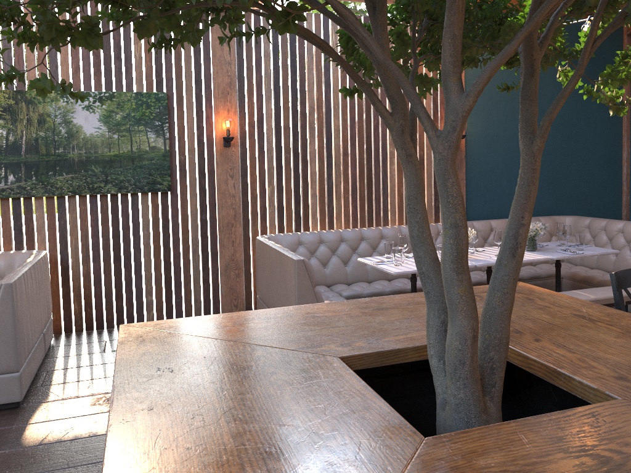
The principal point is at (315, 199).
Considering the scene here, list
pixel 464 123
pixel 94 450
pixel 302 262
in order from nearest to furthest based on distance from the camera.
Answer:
1. pixel 464 123
2. pixel 94 450
3. pixel 302 262

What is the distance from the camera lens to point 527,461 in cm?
102

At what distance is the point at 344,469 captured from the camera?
1.01 meters

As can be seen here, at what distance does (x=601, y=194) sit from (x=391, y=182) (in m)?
3.13

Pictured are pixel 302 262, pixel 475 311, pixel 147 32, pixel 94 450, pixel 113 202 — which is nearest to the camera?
pixel 475 311

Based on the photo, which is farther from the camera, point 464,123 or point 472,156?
point 472,156

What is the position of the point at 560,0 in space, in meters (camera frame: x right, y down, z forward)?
(0.51, -0.41, 1.13)

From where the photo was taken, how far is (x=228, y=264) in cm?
577

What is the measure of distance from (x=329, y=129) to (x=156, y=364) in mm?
4676

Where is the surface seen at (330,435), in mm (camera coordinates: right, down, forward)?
(32, 495, 1142)

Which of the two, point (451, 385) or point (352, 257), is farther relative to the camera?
point (352, 257)

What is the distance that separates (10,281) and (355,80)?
312 cm

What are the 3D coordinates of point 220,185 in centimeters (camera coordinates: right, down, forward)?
(-99, -15, 571)

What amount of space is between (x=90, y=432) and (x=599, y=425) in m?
3.03

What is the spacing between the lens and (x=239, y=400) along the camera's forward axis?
1331mm

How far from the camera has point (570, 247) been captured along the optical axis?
18.1 ft

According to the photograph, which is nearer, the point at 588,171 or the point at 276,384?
the point at 276,384

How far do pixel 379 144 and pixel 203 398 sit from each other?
5.18 metres

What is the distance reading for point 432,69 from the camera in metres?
2.19

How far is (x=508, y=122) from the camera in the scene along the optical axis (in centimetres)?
682

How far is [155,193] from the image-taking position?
5513mm

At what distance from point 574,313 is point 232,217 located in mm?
4181

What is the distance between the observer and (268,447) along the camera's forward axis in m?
1.10
